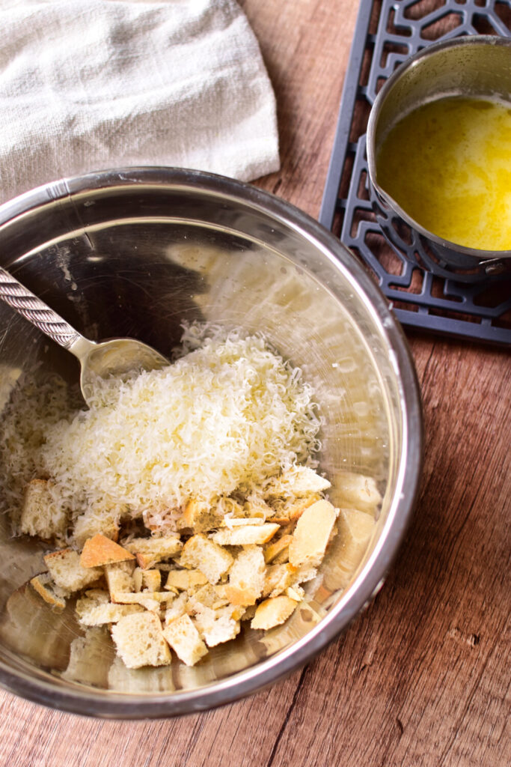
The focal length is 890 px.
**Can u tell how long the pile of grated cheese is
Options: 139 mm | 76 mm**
139 mm

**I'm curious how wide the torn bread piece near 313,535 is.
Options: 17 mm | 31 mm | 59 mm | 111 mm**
17 mm

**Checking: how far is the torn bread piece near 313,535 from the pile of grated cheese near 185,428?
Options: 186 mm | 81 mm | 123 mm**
81 mm

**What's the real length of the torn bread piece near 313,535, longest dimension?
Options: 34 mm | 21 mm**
34 mm

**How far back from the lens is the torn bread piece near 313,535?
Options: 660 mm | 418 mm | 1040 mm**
418 mm

